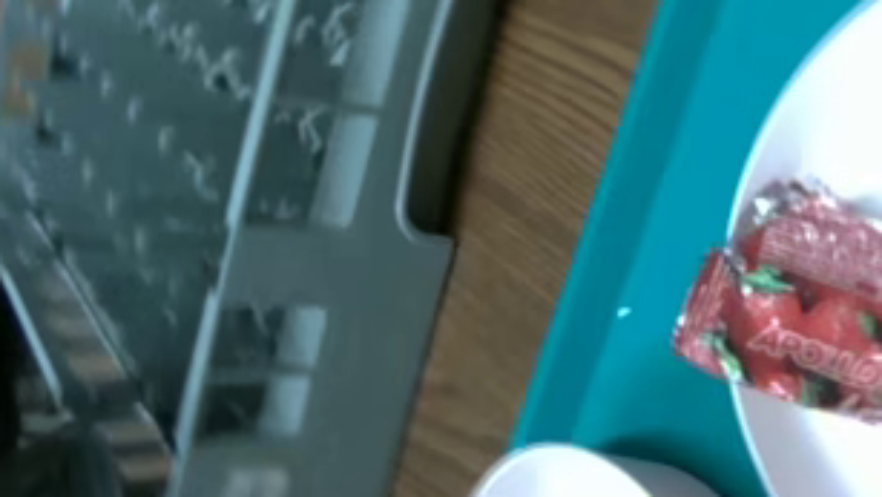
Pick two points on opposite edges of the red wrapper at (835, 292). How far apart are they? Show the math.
Actual span ≈ 5.2 cm
Opposite edges: (797, 401), (863, 217)
Span in pixels = √((863 - 797)² + (401 - 217)²) = 195 px
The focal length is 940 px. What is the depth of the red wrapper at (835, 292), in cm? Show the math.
Depth = focal length · actual span / span in pixels = 940 · 5.2 / 195 = 25.1 cm
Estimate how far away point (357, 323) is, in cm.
40.3
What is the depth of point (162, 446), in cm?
42.8
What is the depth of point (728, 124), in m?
0.311
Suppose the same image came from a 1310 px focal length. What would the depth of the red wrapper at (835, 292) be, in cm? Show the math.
Depth = focal length · actual span / span in pixels = 1310 · 5.2 / 195 = 34.9 cm
